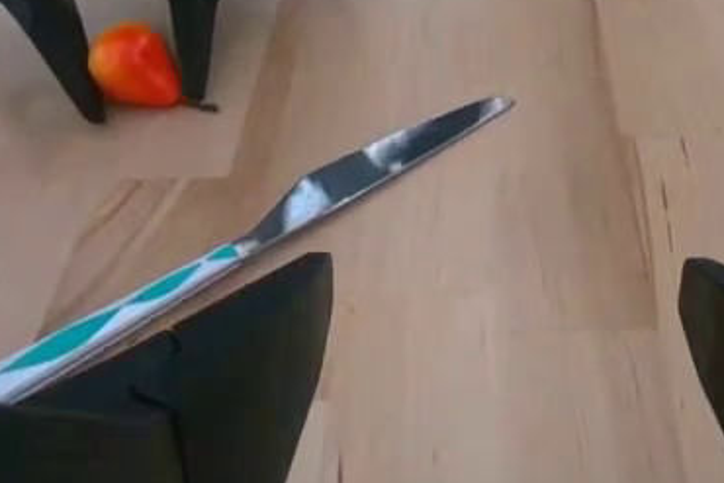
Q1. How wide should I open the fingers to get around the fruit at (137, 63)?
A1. I'd say 2.9 centimetres.

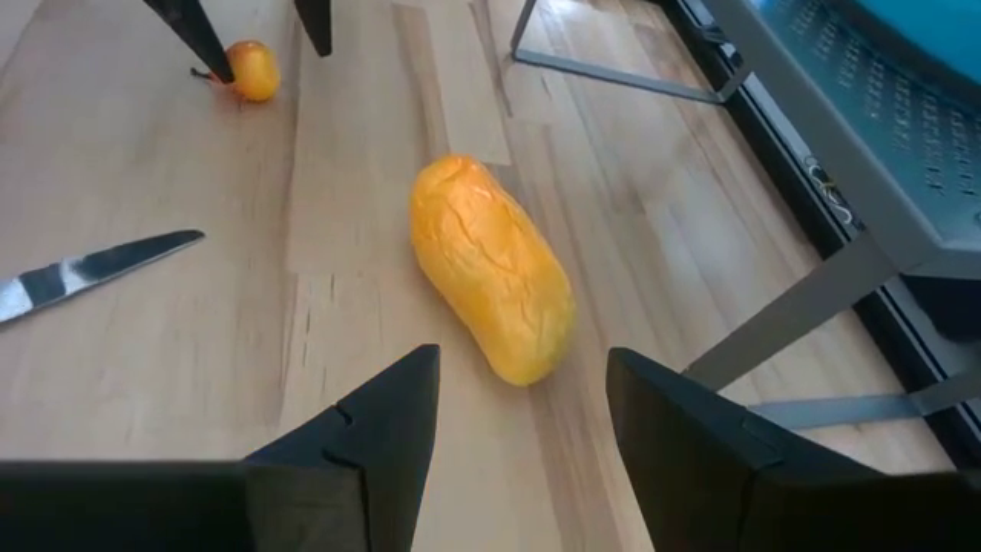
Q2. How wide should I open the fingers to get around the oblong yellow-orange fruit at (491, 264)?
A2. I'd say 5.4 centimetres.

